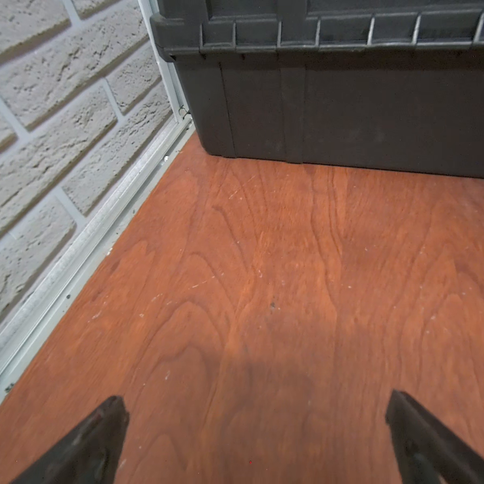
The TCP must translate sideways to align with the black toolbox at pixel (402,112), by 4.1 in to the right.
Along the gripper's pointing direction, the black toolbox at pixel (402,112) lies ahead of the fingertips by 6.1 in.
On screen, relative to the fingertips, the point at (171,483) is lower.
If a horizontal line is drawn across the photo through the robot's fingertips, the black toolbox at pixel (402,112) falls above it.
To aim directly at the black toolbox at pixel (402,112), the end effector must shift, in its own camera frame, up.
